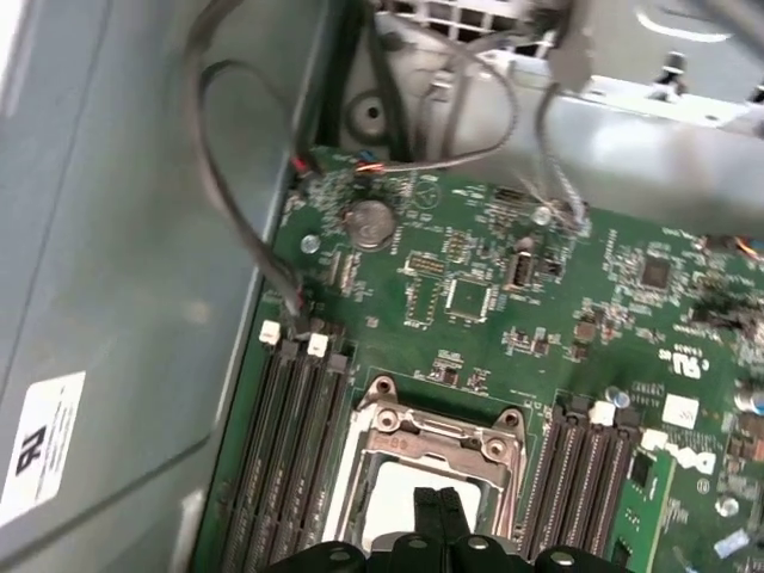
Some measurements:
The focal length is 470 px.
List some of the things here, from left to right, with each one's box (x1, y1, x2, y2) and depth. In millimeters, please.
- gray cable: [183, 0, 303, 318], 109 mm
- green motherboard: [195, 148, 764, 573], 197 mm
- gray cable: [199, 58, 300, 158], 119 mm
- black RAM slot: [221, 341, 298, 573], 204 mm
- black RAM slot: [245, 356, 321, 573], 204 mm
- black RAM slot: [272, 370, 344, 562], 202 mm
- silver coin cell battery: [344, 199, 396, 252], 201 mm
- gray cable: [411, 85, 437, 160], 224 mm
- gray cable: [440, 30, 530, 158], 201 mm
- black RAM slot: [519, 406, 565, 560], 195 mm
- black RAM slot: [531, 418, 586, 560], 193 mm
- black RAM slot: [561, 426, 610, 548], 192 mm
- black RAM slot: [585, 431, 633, 557], 192 mm

